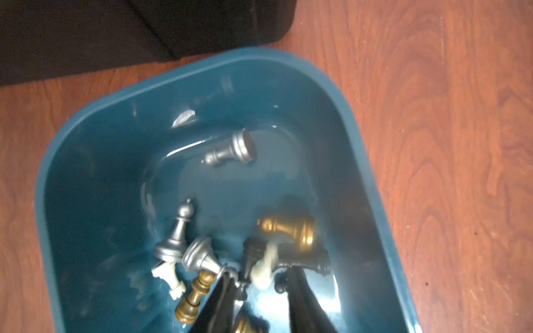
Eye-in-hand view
To center the storage box at (75, 161) on the gripper's axis, what sideways and vertical motion is required? (in centimeters) left 10.8 cm, then up 4.4 cm
how far do I still have to push forward to be even with the storage box at (75, 161)
(in centimeters) 3.5 cm
